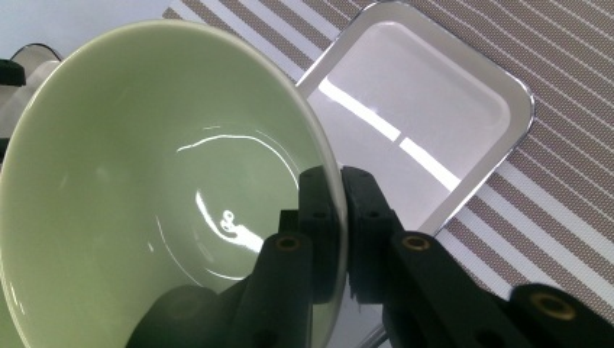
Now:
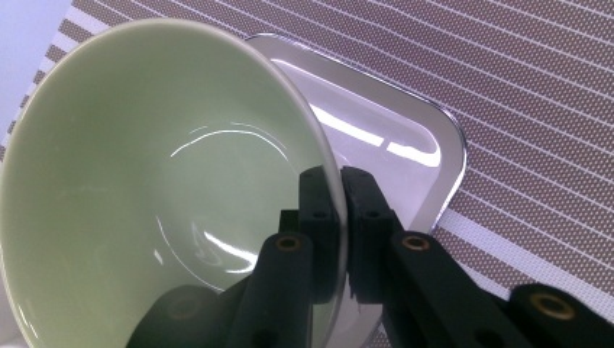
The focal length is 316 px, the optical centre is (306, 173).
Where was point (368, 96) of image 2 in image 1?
[463, 66]
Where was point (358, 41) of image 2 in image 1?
[463, 23]
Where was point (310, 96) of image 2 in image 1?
[417, 57]
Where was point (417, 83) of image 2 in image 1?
[502, 64]
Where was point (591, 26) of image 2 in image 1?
out of view
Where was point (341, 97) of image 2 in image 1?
[441, 63]
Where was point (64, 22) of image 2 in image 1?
out of view
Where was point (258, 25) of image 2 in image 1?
out of view
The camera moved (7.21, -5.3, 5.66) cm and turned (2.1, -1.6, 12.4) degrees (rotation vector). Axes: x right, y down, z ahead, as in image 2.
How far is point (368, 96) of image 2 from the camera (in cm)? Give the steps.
In image 1: (463, 66)
Lens distortion: small
Corrected for the turn = (463, 66) rotated by (-2.1, 1.6, -12.4) degrees = (446, 45)
Shift in x = 446 - 368 = 78 px
Pixels from centre = 446 - 306 = 140 px
Depth = (focal length * move right - pixels from centre * move ahead) / shift = (316 * 7.21 - 140 * 5.66) / 78 = (2278.36 - 792.4) / 78 = 1485.96 / 78 = 19.1 cm
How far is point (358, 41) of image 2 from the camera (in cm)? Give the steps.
In image 1: (463, 23)
Lens distortion: small
Corrected for the turn = (463, 23) rotated by (-2.1, 1.6, -12.4) degrees = (436, 4)
Shift in x = 436 - 358 = 78 px
Pixels from centre = 436 - 306 = 130 px
Depth = (focal length * move right - pixels from centre * move ahead) / shift = (316 * 7.21 - 130 * 5.66) / 78 = (2278.36 - 735.8) / 78 = 1542.56 / 78 = 19.8 cm
